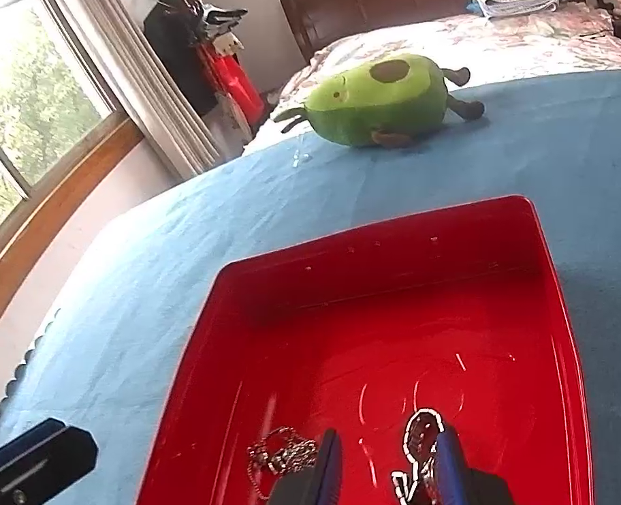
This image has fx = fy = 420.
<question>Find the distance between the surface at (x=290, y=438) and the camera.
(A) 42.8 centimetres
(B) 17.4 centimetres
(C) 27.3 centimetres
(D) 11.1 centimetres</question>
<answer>C</answer>
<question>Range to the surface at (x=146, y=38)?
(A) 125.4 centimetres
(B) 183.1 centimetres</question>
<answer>B</answer>
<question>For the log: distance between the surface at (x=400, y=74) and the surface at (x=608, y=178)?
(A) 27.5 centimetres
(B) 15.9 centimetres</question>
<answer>A</answer>
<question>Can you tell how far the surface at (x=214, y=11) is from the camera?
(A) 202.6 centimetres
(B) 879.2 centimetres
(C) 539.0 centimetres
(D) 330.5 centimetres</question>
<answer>A</answer>
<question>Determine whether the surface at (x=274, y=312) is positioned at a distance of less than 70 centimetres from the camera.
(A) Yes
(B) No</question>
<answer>A</answer>
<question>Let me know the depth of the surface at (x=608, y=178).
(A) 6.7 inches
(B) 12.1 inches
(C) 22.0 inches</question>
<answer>B</answer>
